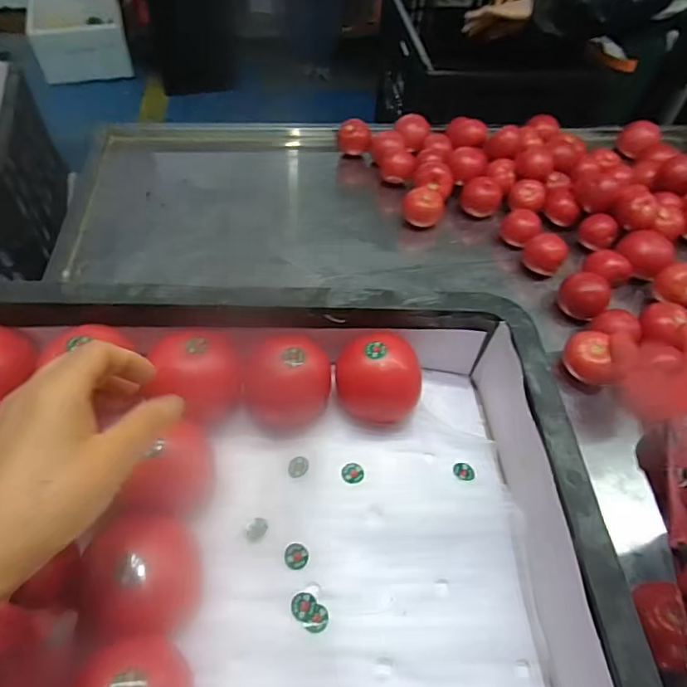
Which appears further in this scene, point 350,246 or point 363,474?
point 350,246

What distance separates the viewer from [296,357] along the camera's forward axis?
0.375 m

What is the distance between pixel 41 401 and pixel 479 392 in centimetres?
33.9

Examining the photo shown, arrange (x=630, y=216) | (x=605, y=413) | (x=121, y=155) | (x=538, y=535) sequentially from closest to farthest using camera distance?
(x=538, y=535)
(x=605, y=413)
(x=630, y=216)
(x=121, y=155)

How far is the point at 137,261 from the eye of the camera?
0.770 m

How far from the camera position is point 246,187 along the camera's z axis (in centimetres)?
90.8

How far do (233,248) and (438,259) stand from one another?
328mm

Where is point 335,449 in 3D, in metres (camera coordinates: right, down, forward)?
(-0.006, 0.081, 0.379)

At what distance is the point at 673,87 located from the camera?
162.7cm

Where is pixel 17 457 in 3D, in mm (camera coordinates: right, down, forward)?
(-143, 50, 218)

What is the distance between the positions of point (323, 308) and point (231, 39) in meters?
2.403

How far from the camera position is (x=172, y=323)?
38.6 centimetres

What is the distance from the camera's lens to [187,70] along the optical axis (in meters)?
2.322

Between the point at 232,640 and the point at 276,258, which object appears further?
the point at 276,258

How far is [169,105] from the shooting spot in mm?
2402

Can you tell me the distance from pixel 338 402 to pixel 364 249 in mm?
463

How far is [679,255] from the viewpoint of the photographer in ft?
2.810

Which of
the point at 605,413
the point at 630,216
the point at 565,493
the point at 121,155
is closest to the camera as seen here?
the point at 565,493

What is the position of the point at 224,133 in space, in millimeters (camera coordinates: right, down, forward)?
(-250, -440, 1045)

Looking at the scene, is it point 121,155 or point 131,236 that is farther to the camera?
point 121,155

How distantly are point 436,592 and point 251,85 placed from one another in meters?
2.646

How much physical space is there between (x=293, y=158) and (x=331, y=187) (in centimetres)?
13.3

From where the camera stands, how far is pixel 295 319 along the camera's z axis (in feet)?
1.269
